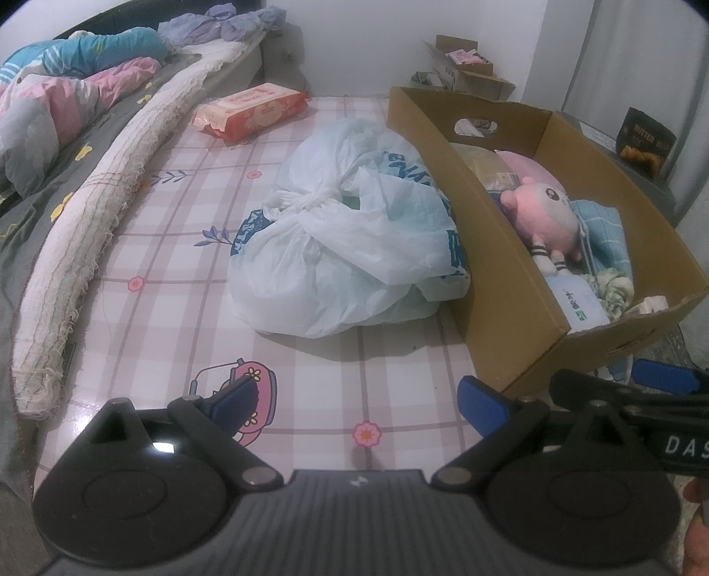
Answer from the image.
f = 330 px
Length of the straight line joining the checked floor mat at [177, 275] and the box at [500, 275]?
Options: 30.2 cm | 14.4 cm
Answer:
30.2 cm
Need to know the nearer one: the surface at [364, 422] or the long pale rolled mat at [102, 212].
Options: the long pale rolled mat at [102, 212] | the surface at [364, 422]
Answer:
the surface at [364, 422]
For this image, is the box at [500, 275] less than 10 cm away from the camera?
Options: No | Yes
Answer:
No
